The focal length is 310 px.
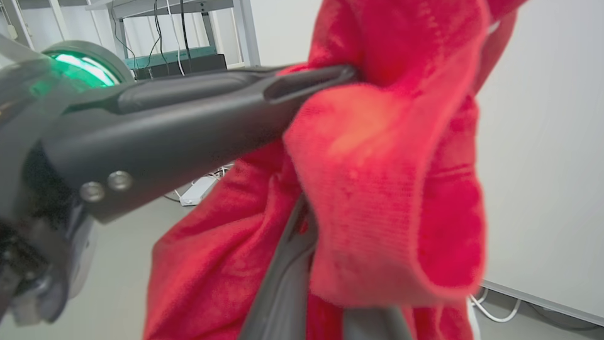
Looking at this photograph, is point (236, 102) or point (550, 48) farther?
point (550, 48)

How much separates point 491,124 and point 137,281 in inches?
37.07

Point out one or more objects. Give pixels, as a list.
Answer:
- garment (393, 206)

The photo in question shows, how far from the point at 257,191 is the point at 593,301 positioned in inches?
27.67

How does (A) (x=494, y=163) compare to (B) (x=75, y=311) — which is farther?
(B) (x=75, y=311)

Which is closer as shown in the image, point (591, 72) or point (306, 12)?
point (591, 72)

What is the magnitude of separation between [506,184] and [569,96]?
170 mm

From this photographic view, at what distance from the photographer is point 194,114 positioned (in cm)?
8.1

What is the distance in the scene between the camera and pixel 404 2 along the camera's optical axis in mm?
69

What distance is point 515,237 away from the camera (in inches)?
21.14

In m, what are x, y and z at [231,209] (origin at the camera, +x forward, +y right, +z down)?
(0.101, -0.023, 0.013)

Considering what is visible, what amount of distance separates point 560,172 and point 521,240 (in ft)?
0.495

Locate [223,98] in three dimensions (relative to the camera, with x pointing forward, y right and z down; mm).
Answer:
(85, -21, -19)

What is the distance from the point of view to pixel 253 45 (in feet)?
2.507

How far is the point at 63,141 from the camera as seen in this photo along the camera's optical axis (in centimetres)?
7.3

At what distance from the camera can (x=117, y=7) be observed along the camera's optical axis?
53.91 inches

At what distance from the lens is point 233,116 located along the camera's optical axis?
0.274 feet

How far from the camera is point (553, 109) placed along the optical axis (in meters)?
0.429
